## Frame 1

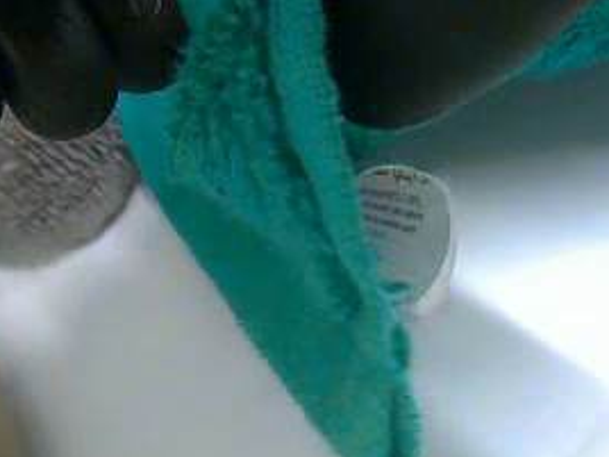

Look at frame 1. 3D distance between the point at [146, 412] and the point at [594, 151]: 9 cm
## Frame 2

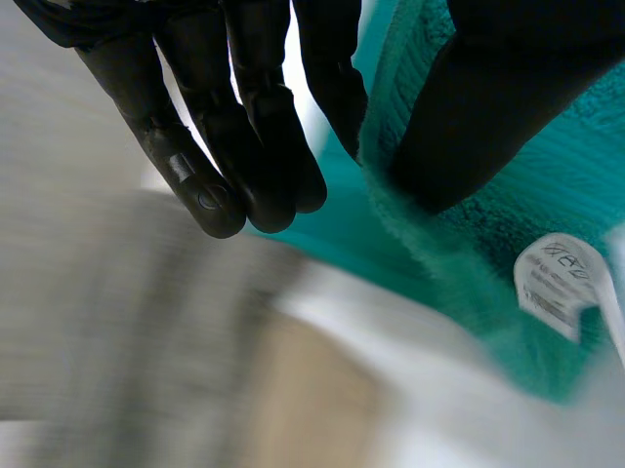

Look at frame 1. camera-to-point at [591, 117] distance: 18 cm
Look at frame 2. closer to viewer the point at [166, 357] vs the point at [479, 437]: The point at [479, 437]
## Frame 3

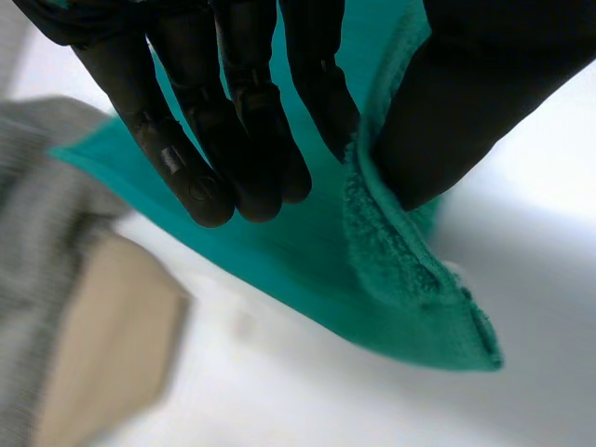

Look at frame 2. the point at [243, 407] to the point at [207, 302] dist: 9 cm
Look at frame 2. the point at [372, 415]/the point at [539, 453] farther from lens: The point at [372, 415]
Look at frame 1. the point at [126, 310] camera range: 17 cm
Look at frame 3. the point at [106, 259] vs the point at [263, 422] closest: The point at [263, 422]
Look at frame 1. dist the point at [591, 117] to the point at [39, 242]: 11 cm
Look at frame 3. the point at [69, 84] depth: 43 cm
